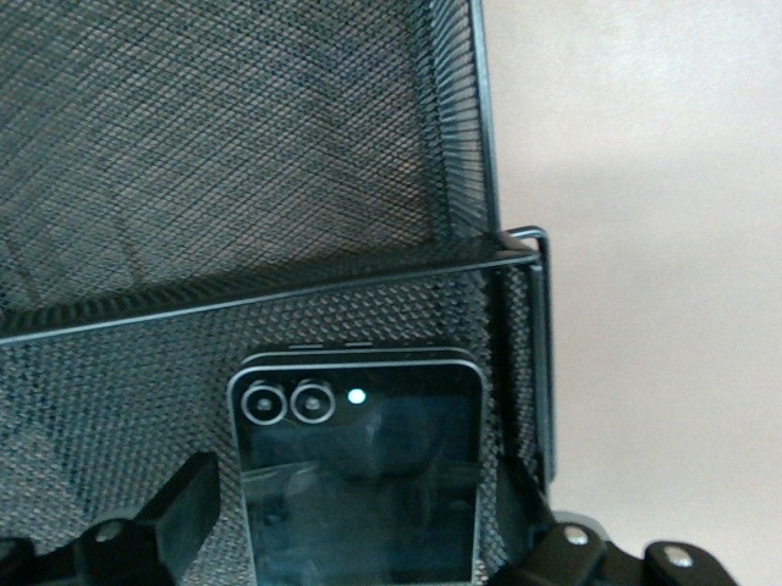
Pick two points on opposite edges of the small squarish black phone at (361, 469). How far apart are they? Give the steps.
Physical size ≈ 6.9 cm
Opposite edges: (243, 469), (480, 469)
Size in the image = 480 - 243 = 237 px
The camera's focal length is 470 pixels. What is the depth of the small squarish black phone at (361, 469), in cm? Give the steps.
Depth = focal length × physical size / size in the image = 470 × 6.9 / 237 = 13.7 cm
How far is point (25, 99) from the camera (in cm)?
22.5
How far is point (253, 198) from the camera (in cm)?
24.9
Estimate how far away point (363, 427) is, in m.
0.13
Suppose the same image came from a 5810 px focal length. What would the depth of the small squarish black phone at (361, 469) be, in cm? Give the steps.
Depth = focal length × physical size / size in the image = 5810 × 6.9 / 237 = 169.2 cm
